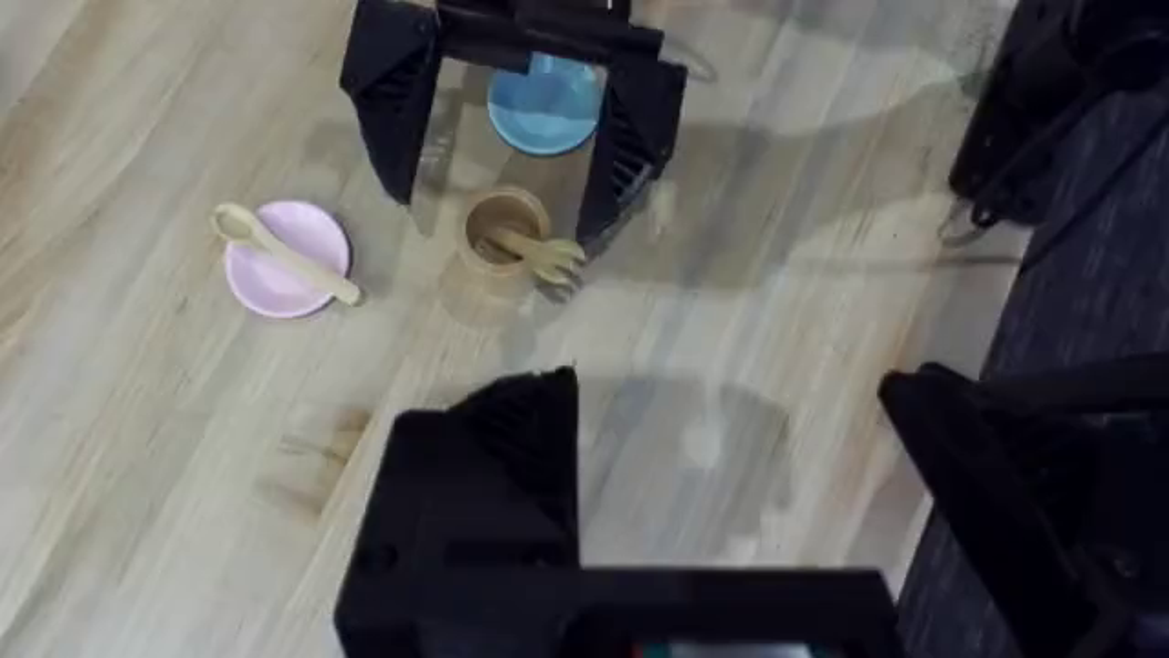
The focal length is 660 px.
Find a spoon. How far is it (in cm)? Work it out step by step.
Location: (238, 225)
Edge pixels: (214, 212), (358, 289)
Span in pixels = √((358 - 214)² + (289 - 212)²) = 163 px
Physical span ≈ 11.0 cm
Depth = focal length × physical span / span in pixels = 660 × 11.0 / 163 = 44.5 cm
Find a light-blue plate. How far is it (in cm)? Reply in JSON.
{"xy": [545, 101], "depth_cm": 46.7}
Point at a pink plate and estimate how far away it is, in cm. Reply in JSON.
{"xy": [269, 289], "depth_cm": 43.7}
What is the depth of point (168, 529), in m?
0.41
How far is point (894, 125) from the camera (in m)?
0.48
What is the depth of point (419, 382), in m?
0.44
